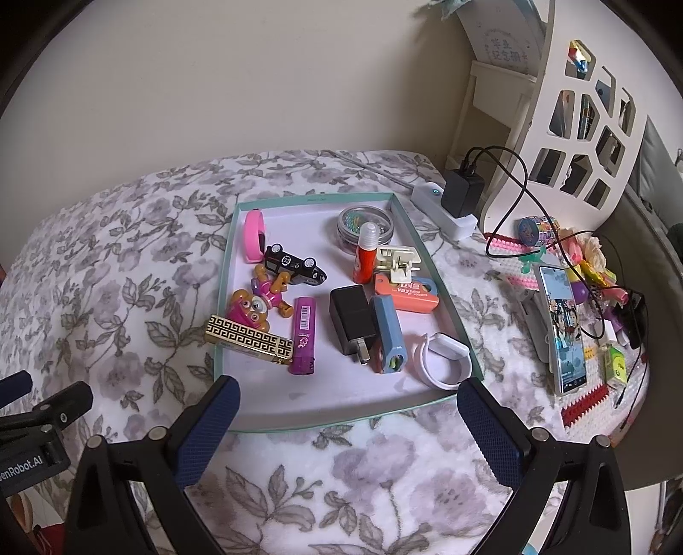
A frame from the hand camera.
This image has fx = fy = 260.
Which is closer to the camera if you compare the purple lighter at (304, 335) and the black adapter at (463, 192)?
The purple lighter

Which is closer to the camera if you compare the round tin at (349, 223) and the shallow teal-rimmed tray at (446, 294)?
The shallow teal-rimmed tray

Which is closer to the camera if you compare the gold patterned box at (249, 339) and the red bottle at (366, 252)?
The gold patterned box

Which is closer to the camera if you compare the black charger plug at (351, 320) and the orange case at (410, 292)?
The black charger plug

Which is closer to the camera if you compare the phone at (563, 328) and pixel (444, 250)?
The phone at (563, 328)

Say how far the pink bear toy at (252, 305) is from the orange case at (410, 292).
157 mm

